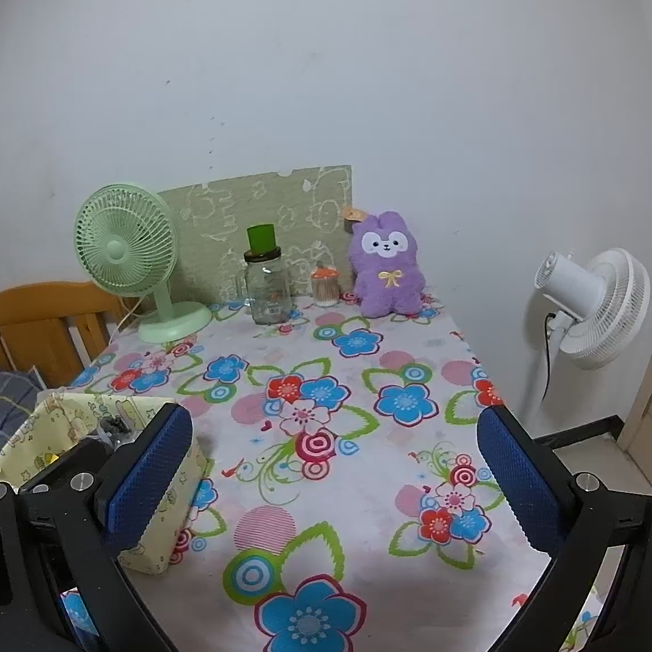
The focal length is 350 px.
The straight-line distance between the purple plush bear located at column 385, row 248 and the green fan located at column 127, row 246 is 18.8 inches.
From the image, the width of the purple plush bear located at column 385, row 248 is estimated at 4.8 inches.
In terms of distance to the camera, between the green fan located at column 127, row 246 and the purple plush bear located at column 385, row 248 the larger belongs to the purple plush bear.
